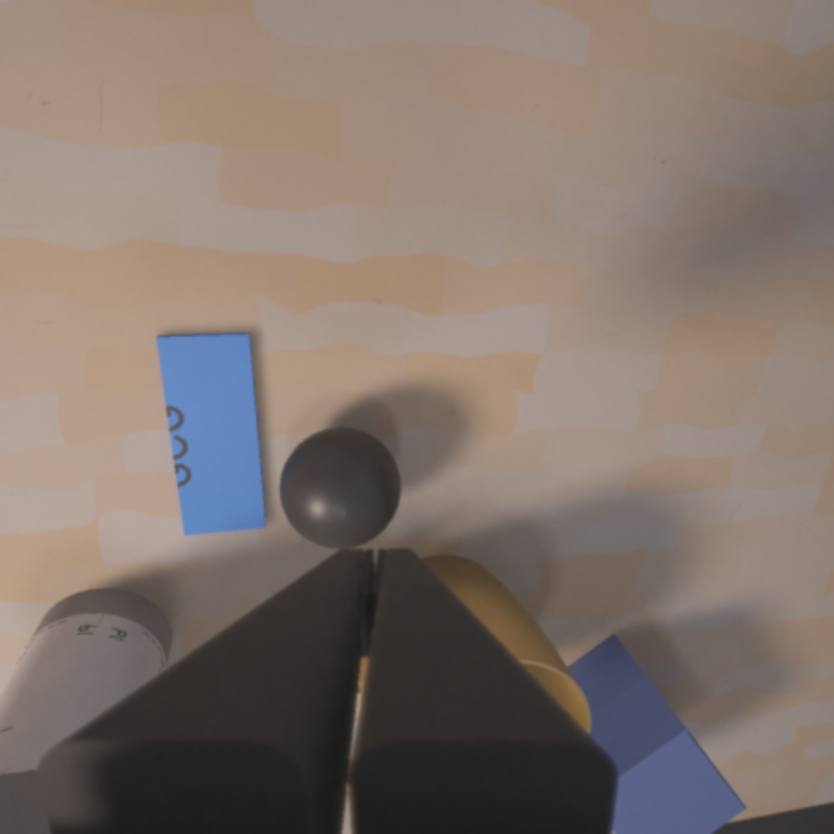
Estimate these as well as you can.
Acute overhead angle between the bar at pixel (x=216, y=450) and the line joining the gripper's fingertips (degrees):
89 deg
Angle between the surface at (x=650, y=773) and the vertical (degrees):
90 deg
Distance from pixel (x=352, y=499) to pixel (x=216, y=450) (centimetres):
5.9 cm
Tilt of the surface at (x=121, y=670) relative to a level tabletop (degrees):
90 deg
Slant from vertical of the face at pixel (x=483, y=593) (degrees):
6 deg
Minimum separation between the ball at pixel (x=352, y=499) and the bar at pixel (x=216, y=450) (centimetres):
1.2 cm
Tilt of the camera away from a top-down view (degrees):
24 deg
